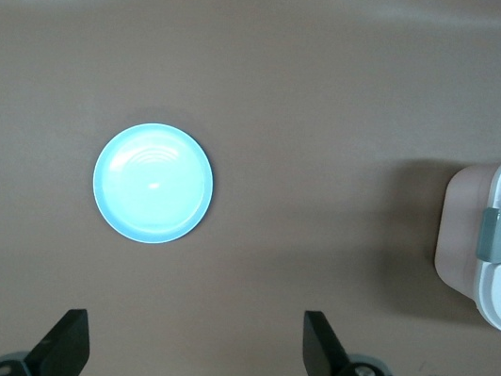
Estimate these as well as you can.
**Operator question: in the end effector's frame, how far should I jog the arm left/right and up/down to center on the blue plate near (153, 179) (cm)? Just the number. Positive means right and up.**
(-9.2, 4.8)

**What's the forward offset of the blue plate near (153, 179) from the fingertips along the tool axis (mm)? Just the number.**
418

